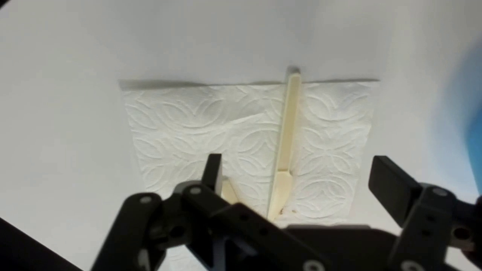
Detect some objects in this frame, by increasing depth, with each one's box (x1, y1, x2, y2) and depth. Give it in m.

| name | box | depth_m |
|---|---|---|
| white paper napkin | [124, 82, 378, 271] | 0.208 |
| beige plastic knife | [268, 73, 301, 221] | 0.238 |

